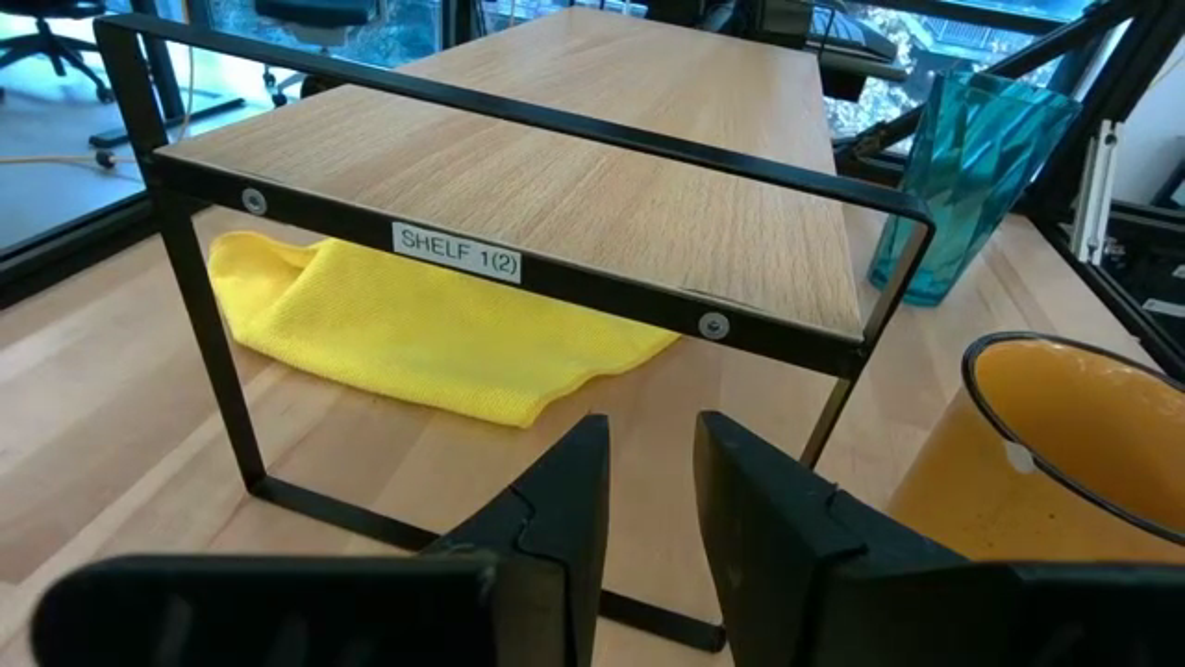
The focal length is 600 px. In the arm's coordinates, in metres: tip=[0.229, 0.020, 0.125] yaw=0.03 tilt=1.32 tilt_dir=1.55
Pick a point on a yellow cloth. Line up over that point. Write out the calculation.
Yellow cloth: pixel (410, 323)
Where the gripper would land: below the picture
Error right in the picture ≈ -0.094 m
Error up in the picture ≈ 0.191 m
Picture right, in the arm's axes = (cos(yaw), sin(yaw)) = (cos(0.03), sin(0.03)) = (1.000, 0.030)
Picture up, in the arm's axes = (-sin(yaw), cos(yaw)) = (-0.030, 1.000)
Move = error right * picture right + error up * picture up = -0.094 * (1.000, 0.030) + 0.191 * (-0.030, 1.000) = (-0.100, 0.188) m
Target = tip + move = (0.229, 0.020) + (-0.100, 0.188) = (0.129, 0.208) m
Length of the move = sqrt((-0.100)^2 + 0.188^2) = 0.213 m
Lined up already (within 0.02 m)? 0.213 >= 0.02, so no
